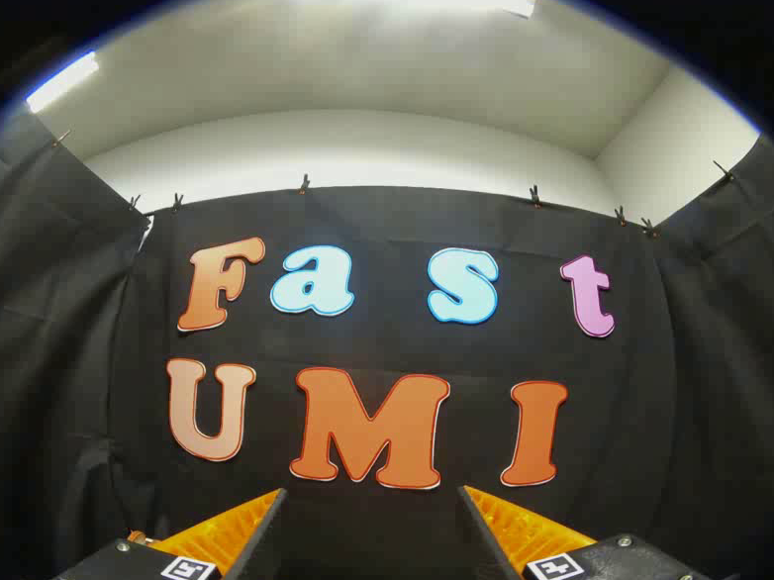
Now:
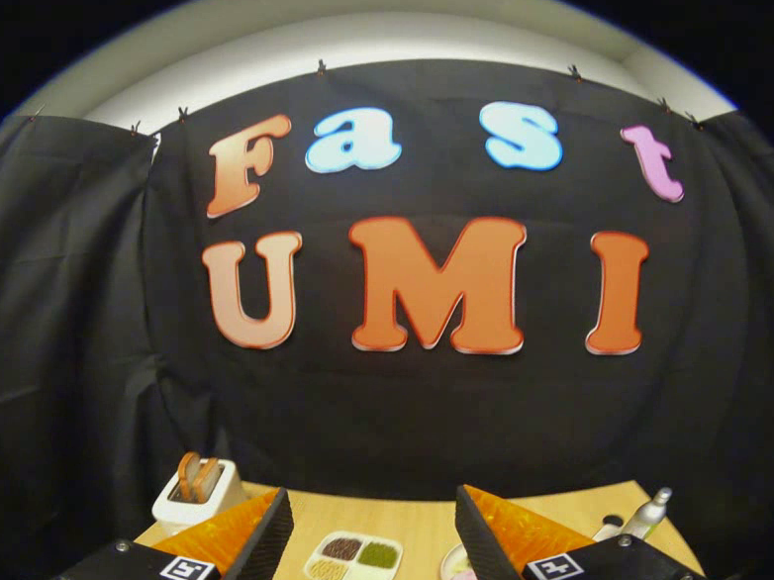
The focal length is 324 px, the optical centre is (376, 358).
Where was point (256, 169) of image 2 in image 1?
[227, 293]
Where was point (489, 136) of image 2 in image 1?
[433, 287]
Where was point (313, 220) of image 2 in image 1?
[267, 357]
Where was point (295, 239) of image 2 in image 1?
[250, 373]
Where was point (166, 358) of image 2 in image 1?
[120, 445]
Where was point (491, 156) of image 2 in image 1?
[431, 310]
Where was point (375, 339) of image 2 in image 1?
[309, 471]
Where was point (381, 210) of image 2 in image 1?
[327, 357]
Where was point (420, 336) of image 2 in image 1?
[349, 471]
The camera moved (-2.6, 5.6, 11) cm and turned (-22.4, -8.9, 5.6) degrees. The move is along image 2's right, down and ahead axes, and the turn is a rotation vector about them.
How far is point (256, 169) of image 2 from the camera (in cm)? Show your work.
Same point in image 1: (227, 293)
Lens distortion: too large to triangulate
Depth ≈ 65.0 cm
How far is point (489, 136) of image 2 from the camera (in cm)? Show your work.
Same point in image 1: (433, 287)
Lens distortion: too large to triangulate
Depth ≈ 51.8 cm
